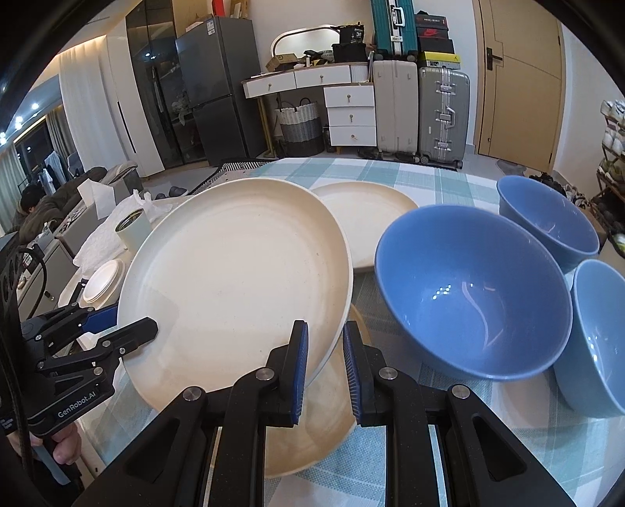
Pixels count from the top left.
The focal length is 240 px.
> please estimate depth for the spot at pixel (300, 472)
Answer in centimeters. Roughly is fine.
About 15cm.
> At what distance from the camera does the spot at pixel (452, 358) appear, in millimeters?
About 194mm.
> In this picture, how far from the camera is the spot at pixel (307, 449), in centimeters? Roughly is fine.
About 15cm.
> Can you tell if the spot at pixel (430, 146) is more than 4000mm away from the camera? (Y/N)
N.
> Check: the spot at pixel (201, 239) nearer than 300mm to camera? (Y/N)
Y.
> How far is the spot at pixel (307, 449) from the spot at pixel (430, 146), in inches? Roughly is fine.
About 80in.
